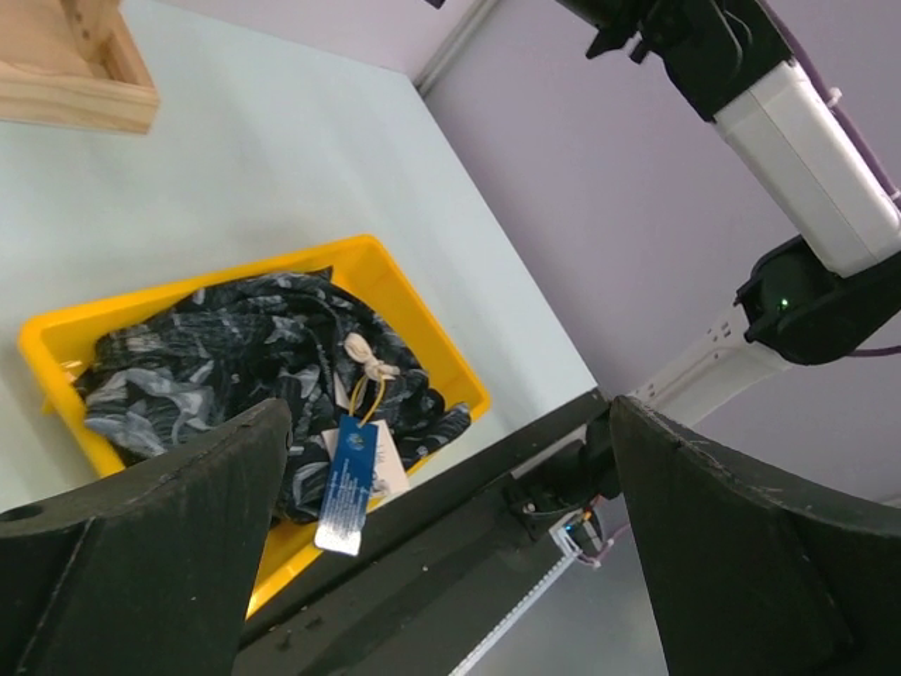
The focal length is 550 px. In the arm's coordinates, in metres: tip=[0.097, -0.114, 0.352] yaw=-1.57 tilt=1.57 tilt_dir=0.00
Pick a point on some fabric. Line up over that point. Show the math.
Fabric: pixel (245, 341)
Where the gripper would land: (127, 631)
Error right in the image ≈ 0.009 m
Error up in the image ≈ 0.222 m
Image right, in the arm's axes = (cos(yaw), sin(yaw)) = (cos(-1.57), sin(-1.57)) = (0.001, -1.000)
Image up, in the arm's axes = (-sin(yaw), cos(yaw)) = (1.000, 0.001)
Move = error right × image right + error up × image up = 0.009 × (0.001, -1.000) + 0.222 × (1.000, 0.001) = (0.222, -0.009) m
New position = tip + move = (0.097, -0.114) + (0.222, -0.009) = (0.319, -0.123) m
Distance to move = √(0.222² + (-0.009)²) = 0.222 m
Lined up to begin with (within 0.02 m)? 0.222 ≥ 0.02, so no
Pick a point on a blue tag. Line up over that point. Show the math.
Blue tag: pixel (339, 534)
Where the gripper would land: (127, 631)
Error right in the image ≈ 0.113 m
Error up in the image ≈ 0.071 m
Image right, in the arm's axes = (cos(yaw), sin(yaw)) = (cos(-1.57), sin(-1.57)) = (0.001, -1.000)
Image up, in the arm's axes = (-sin(yaw), cos(yaw)) = (1.000, 0.001)
Move = error right × image right + error up × image up = 0.113 × (0.001, -1.000) + 0.071 × (1.000, 0.001) = (0.071, -0.113) m
New position = tip + move = (0.097, -0.114) + (0.071, -0.113) = (0.168, -0.227) m
Distance to move = √(0.071² + (-0.113)²) = 0.133 m
Lined up to begin with (within 0.02 m)? 0.133 ≥ 0.02, so no
